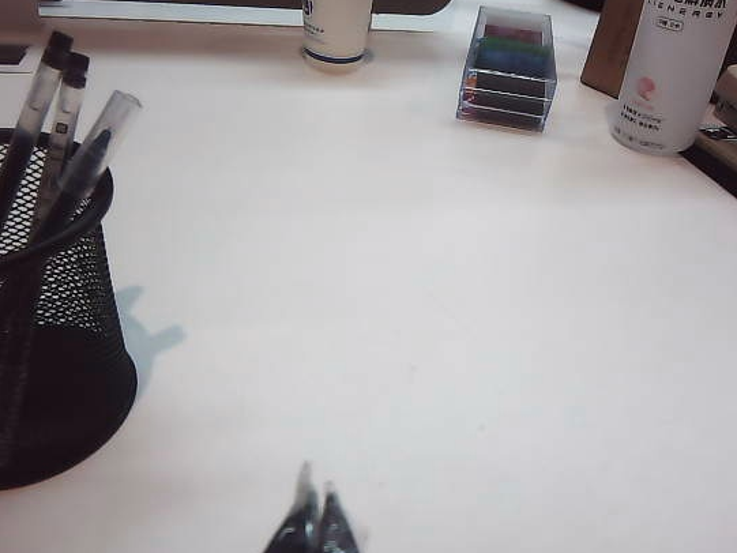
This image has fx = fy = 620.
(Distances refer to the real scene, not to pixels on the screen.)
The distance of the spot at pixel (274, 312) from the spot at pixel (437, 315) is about 8.3 centimetres.
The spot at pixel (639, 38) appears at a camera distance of 46.6 centimetres.
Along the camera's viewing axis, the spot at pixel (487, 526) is 22.8 centimetres out.
